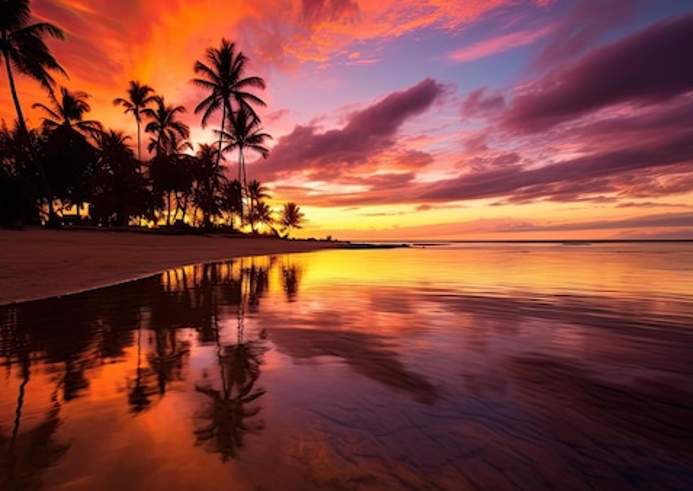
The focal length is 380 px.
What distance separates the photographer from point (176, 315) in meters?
5.31

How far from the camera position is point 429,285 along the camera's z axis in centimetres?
1016

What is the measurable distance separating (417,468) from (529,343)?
3.05 meters

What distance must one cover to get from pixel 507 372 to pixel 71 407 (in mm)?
3361

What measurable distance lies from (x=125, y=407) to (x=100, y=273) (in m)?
9.24

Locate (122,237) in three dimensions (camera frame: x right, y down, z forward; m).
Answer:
(-13.56, -0.47, 21.63)

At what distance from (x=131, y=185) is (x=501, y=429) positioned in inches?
1482

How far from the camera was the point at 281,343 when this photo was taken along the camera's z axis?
420 centimetres

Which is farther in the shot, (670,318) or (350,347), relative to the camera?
(670,318)

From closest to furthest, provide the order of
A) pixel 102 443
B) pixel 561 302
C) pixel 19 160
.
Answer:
pixel 102 443 → pixel 561 302 → pixel 19 160

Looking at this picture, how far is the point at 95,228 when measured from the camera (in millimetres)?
23917

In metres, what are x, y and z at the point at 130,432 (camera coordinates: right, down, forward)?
(-1.25, 1.07, 2.09)

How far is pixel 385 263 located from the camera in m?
19.8

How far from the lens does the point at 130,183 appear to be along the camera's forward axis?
108ft

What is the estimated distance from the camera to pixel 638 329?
17.5 feet

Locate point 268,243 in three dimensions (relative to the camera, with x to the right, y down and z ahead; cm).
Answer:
(-812, -22, 3786)

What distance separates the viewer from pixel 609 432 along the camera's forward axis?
8.04 feet

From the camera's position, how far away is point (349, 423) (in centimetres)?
238

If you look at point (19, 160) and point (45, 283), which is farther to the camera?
point (19, 160)

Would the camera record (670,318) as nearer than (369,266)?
Yes

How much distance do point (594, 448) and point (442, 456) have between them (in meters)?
0.87

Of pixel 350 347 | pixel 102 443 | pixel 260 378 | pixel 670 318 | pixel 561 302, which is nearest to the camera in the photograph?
pixel 102 443

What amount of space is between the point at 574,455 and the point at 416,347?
6.83 ft
